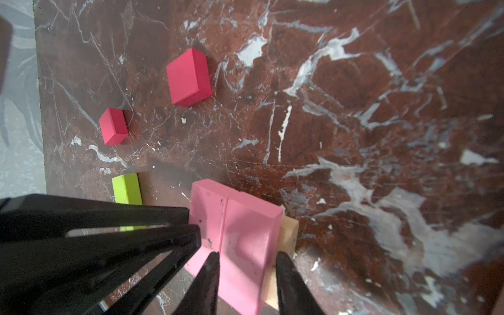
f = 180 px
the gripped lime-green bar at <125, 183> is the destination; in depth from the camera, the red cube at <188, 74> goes farther
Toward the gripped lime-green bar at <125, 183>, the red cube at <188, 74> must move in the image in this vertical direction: down.
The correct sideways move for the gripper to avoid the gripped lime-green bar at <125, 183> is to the right.
